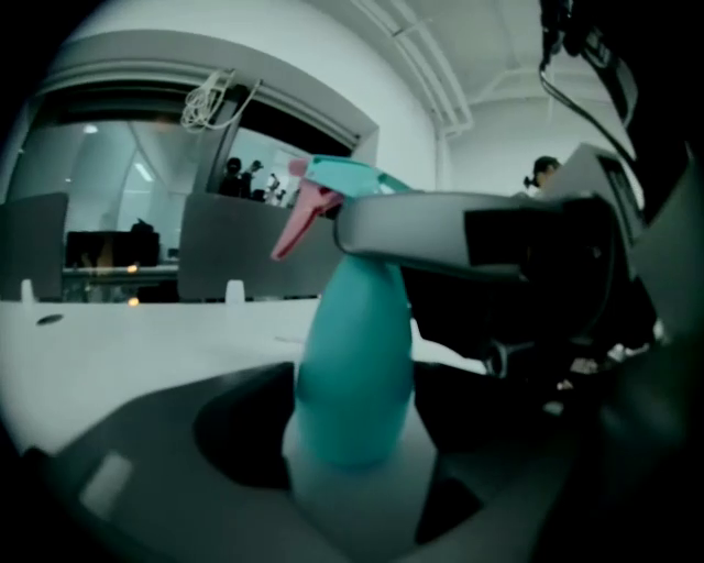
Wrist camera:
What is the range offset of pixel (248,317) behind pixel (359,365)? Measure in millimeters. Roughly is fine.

Approximately 226 mm.

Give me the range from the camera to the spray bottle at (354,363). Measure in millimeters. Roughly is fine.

Around 65 mm.

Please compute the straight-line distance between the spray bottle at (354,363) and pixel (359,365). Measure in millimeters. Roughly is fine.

They're about 2 mm apart.

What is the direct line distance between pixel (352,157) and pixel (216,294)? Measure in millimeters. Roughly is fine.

roughly 1121 mm

